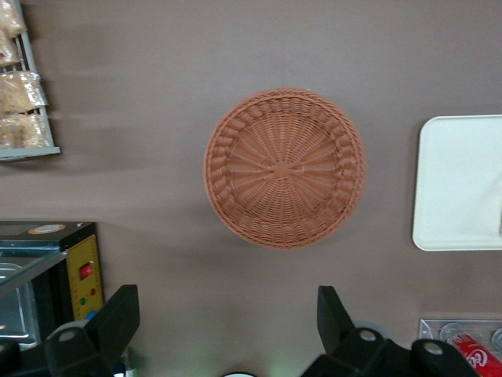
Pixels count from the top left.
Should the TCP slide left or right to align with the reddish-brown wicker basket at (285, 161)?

Right.

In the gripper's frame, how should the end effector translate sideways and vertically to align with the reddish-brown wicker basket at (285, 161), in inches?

Right: 3.0 in, then up: 1.6 in.

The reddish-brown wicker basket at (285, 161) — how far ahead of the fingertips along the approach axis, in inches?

~17.2 in.

